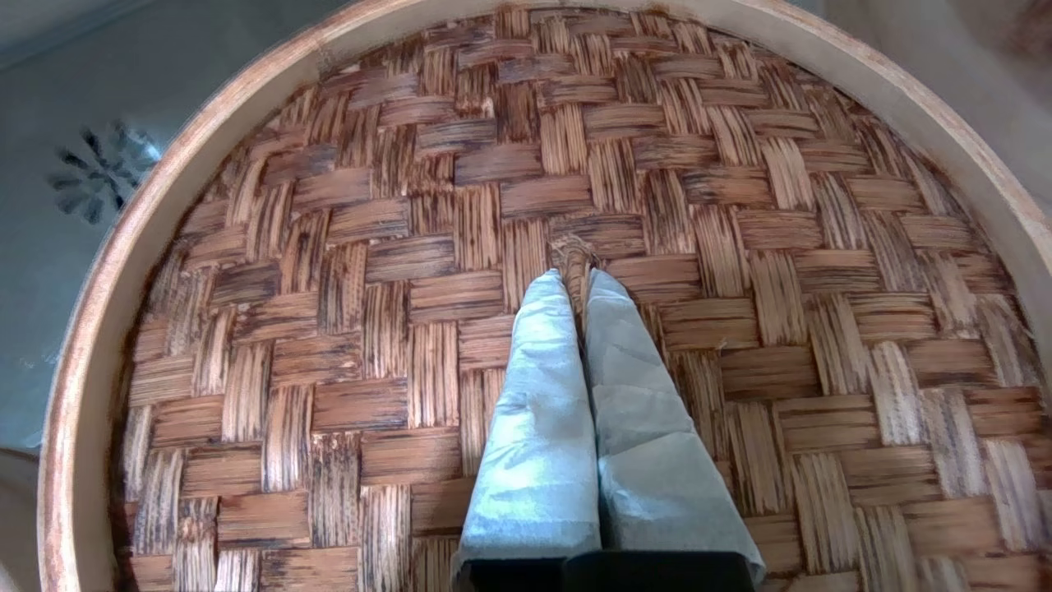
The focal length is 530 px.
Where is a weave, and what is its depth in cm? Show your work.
Pixel: (371, 329)
Edges: (144, 298), (1015, 301)
Apparent size = √((1015 − 144)² + (301 − 298)²) = 871 px
Real size ≈ 25.7 cm
Depth = focal length × real size ÷ apparent size = 530 × 25.7 ÷ 871 = 15.6 cm
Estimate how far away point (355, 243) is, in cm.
16.7
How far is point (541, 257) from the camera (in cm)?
16.2
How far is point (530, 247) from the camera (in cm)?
16.4
